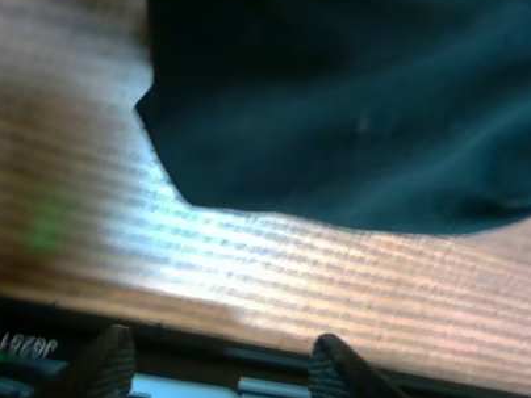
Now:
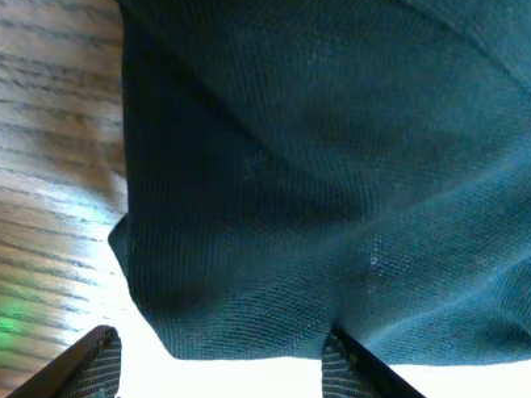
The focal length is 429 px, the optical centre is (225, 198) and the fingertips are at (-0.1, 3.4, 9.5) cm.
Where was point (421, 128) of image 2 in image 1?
out of view
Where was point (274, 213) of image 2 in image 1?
[274, 70]
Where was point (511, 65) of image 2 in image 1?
out of view
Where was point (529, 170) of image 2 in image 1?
[500, 40]
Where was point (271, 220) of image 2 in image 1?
[272, 75]
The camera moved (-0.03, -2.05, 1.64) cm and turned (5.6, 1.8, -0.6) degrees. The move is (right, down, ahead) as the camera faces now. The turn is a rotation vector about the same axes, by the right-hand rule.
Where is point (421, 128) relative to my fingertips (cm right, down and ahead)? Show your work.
Same point in image 1: out of view, so can't triangulate
Depth by eye ≈ 8.5 cm
Right of the camera = (x - centre x) · depth / focal length = (421 - 225) · 8.5 / 429 = 3.9 cm
Down from the camera = (y - centre y) · depth / focal length = (128 - 198) · 8.5 / 429 = -1.4 cm
Offset = (right, down, depth) - fingertips = (3.9, -1.4, 8.5) - (-0.1, 3.4, 9.5) = (4.0, -4.8, -1.0) cm
Would the fingertips close on that exact spot? no
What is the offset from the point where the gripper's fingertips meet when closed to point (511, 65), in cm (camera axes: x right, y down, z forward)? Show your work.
Same point in image 1: out of view, so can't triangulate
Depth by eye ≈ 8.3 cm
Right of the camera = (x - centre x) · depth / focal length = (511 - 225) · 8.3 / 429 = 5.5 cm
Down from the camera = (y - centre y) · depth / focal length = (65 - 198) · 8.3 / 429 = -2.6 cm
Offset = (right, down, depth) - fingertips = (5.5, -2.6, 8.3) - (-0.1, 3.4, 9.5) = (5.6, -6.0, -1.2) cm
Would the fingertips close on that exact spot? no
